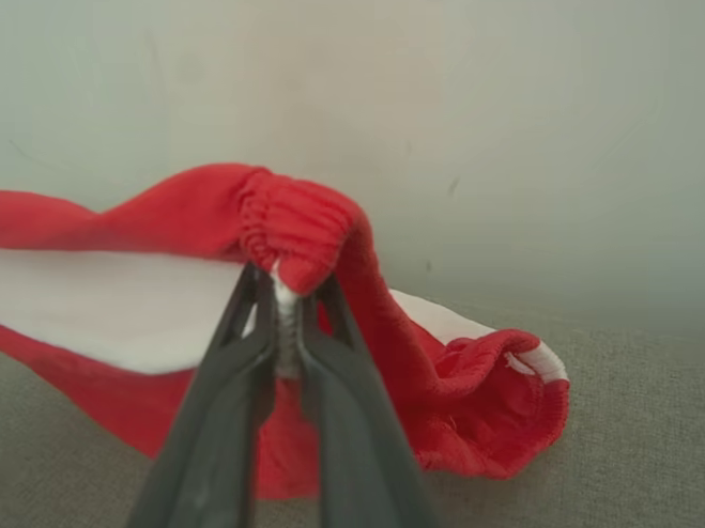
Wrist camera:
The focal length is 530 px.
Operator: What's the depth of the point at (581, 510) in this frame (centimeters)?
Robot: ~17.1 cm
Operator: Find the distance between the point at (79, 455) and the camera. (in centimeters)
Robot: ~19.9 cm
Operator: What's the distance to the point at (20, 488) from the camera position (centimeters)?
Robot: ~19.2 cm
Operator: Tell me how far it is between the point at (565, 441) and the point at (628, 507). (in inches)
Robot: ~1.0 in
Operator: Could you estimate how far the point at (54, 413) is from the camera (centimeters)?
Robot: ~21.4 cm
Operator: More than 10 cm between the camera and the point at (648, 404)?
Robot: yes
